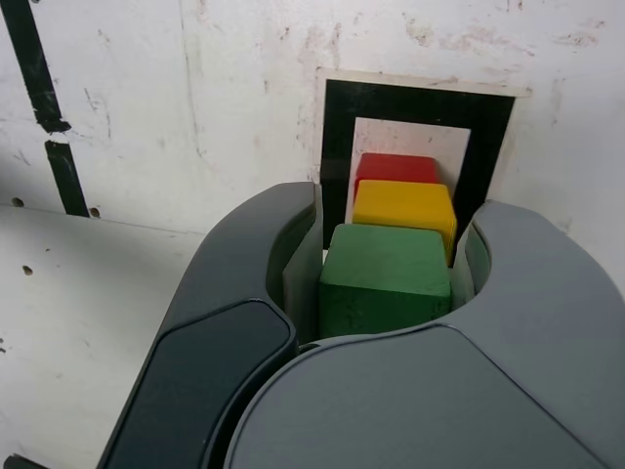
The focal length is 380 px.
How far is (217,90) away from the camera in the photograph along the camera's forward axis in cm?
21.5

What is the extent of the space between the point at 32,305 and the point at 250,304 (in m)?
0.358

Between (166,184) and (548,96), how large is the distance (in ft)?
0.735

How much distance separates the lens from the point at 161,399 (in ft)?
0.201

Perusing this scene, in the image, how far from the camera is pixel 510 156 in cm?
20.1

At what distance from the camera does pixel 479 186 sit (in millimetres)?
211

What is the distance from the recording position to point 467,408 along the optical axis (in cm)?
5.3

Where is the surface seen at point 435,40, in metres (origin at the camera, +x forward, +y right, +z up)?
(0.182, 0.060, 0.093)

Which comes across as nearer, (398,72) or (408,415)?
(408,415)

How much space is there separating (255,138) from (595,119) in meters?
0.176

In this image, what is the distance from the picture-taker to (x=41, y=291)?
1.077 ft

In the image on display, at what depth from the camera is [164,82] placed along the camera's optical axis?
21.8cm

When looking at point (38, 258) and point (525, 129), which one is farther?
point (38, 258)

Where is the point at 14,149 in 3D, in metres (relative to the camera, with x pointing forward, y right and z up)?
(0.262, -0.205, 0.059)

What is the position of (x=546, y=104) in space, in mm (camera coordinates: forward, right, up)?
(185, 116, 64)

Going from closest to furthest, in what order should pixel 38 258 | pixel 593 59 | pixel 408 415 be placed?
pixel 408 415 < pixel 593 59 < pixel 38 258

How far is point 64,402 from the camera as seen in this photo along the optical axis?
40.3 cm

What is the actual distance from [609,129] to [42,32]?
1.018 feet

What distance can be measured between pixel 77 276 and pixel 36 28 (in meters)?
0.181

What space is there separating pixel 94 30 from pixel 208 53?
0.224ft

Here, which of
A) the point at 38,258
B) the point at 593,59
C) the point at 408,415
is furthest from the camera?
the point at 38,258

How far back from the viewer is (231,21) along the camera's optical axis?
19.5 cm
